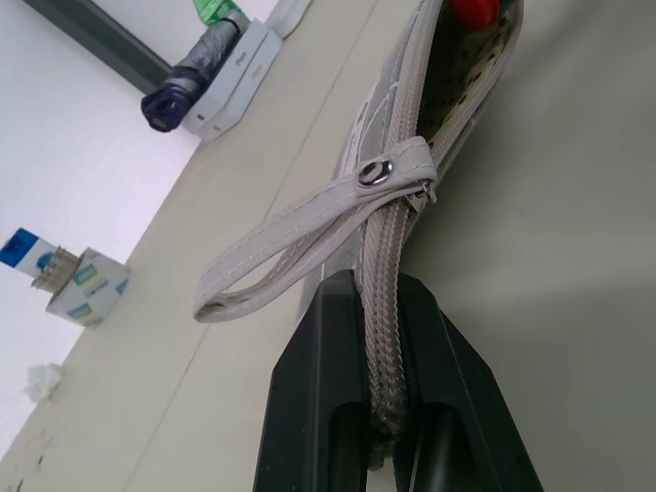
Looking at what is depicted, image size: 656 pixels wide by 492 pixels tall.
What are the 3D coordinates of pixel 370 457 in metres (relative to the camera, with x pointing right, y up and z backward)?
(0.007, -0.035, -0.066)

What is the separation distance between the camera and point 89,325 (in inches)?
20.04

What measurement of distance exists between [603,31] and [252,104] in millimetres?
492

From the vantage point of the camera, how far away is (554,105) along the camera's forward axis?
0.157 metres

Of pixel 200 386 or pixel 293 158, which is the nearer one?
pixel 200 386

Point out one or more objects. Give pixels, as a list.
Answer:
- white strap (298,240)

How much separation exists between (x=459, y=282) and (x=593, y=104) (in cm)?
8.1

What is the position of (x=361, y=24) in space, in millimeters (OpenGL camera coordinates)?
(34, 231, -415)

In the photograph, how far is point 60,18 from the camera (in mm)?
856

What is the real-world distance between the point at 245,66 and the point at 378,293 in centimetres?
58.0

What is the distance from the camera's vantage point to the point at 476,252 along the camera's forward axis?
5.74 inches

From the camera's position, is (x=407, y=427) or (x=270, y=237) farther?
(x=270, y=237)

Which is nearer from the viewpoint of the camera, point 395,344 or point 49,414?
point 395,344

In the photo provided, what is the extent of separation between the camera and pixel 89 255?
50.4cm

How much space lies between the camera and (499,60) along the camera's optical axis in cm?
12.0

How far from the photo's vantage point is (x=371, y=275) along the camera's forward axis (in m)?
0.073

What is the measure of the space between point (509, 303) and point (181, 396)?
0.230 m

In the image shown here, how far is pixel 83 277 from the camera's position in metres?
0.485
